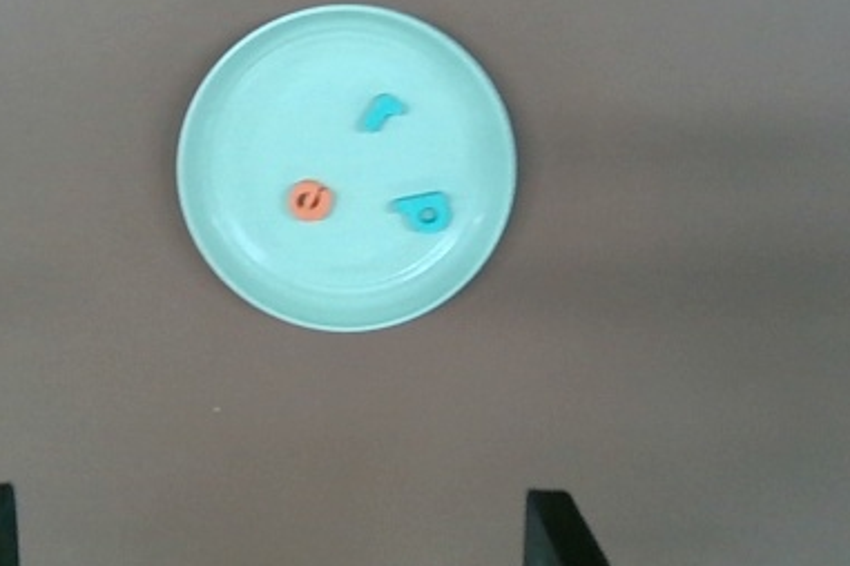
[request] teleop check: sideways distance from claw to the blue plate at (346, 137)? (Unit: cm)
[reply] Should be 2.1 cm right.
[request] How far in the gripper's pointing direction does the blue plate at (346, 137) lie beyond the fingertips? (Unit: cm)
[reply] That'd be 37.1 cm.
